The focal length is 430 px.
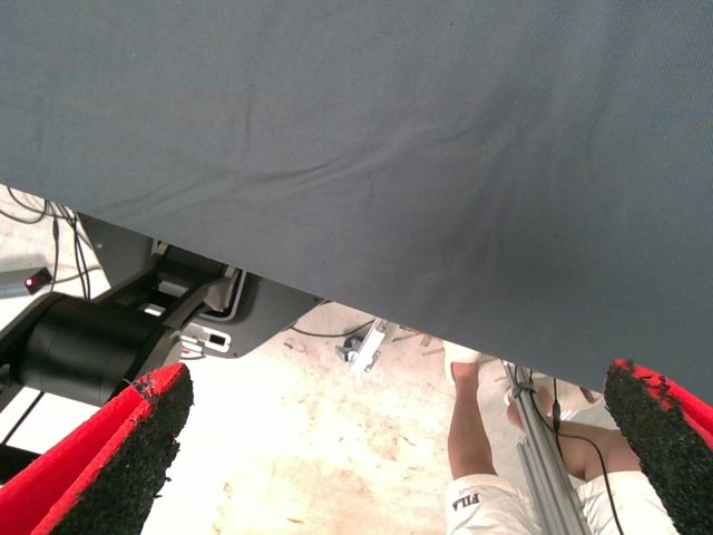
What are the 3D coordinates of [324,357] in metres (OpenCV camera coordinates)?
(-0.120, 0.299, 1.336)

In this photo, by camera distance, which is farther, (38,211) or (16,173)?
(38,211)

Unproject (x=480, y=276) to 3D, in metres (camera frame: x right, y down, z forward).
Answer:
(0.077, 0.010, 0.282)

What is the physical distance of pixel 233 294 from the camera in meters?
0.93

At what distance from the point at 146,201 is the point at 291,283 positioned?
0.344 feet

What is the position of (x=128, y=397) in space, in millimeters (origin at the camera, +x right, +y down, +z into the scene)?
(-44, 26, 80)

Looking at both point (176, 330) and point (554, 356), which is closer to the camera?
point (554, 356)

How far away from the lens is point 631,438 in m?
0.09

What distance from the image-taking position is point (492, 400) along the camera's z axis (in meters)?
1.35

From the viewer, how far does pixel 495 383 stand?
132.6cm

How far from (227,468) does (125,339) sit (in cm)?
114.8

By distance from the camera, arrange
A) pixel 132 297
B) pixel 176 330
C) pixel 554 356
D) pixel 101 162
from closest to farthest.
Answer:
pixel 101 162
pixel 554 356
pixel 176 330
pixel 132 297

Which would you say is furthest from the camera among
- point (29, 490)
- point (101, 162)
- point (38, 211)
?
point (38, 211)

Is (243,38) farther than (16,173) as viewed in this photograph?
No

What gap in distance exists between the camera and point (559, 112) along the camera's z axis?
9.42 inches

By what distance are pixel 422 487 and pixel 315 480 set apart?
15.19 inches

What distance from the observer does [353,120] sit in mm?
244

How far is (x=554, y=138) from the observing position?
9.65 inches

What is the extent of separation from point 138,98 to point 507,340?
28.0cm

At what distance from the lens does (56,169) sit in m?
0.26

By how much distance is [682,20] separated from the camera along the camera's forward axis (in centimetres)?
22.1

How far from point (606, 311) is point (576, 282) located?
0.03 meters

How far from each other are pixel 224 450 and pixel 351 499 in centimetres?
49.2
